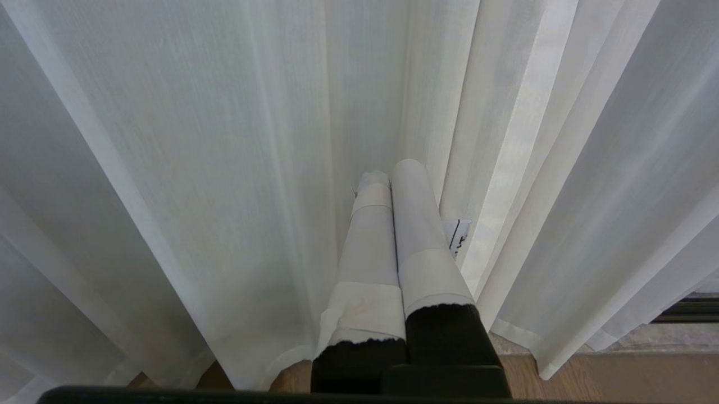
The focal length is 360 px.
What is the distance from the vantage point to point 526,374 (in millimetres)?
888

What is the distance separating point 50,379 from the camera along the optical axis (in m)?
0.637

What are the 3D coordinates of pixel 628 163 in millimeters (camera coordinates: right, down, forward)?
(400, -61, 537)

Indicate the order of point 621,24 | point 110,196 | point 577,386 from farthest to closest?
point 577,386 → point 110,196 → point 621,24

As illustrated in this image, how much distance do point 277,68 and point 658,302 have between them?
847mm

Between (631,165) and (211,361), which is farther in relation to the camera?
(211,361)

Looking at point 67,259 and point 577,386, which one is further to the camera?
point 577,386

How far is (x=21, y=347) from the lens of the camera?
1.895 ft

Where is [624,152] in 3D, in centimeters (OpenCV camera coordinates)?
(38.4, -7.5, 52.3)

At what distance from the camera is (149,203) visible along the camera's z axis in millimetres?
456

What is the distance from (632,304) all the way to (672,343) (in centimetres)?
31.4

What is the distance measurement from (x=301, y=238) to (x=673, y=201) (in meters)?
0.565

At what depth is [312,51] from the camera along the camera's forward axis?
0.383 metres

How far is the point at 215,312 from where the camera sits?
25.16 inches

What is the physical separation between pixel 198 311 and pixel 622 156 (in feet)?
2.323

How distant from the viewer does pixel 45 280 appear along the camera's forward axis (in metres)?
0.546

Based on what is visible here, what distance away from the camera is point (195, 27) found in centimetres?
35.5

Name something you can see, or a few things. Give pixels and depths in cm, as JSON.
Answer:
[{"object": "wooden floor", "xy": [618, 375], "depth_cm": 88.4}]
